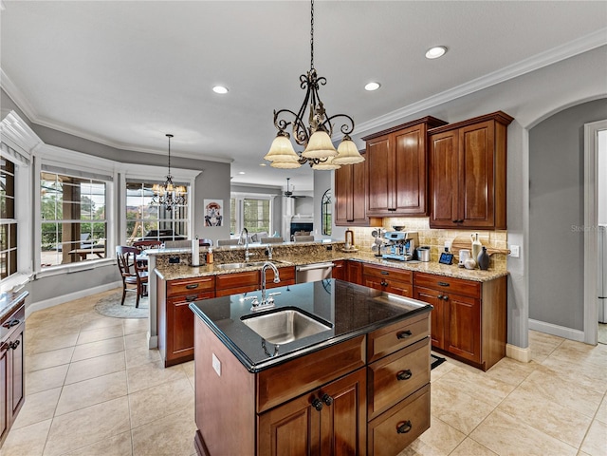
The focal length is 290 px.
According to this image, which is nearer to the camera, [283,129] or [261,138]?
[283,129]

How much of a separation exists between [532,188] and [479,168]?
1415 millimetres

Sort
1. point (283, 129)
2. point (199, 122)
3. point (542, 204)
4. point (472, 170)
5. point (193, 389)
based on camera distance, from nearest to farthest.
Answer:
point (283, 129), point (193, 389), point (472, 170), point (542, 204), point (199, 122)

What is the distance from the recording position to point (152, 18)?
220 centimetres

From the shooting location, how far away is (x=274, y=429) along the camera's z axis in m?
1.14

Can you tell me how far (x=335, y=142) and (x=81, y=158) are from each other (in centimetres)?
449

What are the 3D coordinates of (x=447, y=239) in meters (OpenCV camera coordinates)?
(1.75, 0.14, 3.57)

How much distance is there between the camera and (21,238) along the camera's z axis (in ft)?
13.7

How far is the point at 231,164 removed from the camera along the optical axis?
26.2 feet

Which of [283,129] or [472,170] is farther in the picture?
[472,170]

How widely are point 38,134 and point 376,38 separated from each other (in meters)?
5.07

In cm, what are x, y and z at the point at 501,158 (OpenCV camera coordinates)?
(199, -70, 295)

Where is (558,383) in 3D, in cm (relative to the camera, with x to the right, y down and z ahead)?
(221, 134, 254)

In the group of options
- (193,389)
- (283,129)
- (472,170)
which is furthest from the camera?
(472,170)

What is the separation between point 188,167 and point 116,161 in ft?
4.71

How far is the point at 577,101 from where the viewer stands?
2604 mm

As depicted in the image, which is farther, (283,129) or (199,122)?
(199,122)

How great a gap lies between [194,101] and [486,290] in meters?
3.93

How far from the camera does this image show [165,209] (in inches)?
263

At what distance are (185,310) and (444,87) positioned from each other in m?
3.69

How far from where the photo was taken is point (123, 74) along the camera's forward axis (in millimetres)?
3049

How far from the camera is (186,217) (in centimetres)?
689

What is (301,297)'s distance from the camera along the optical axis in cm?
196
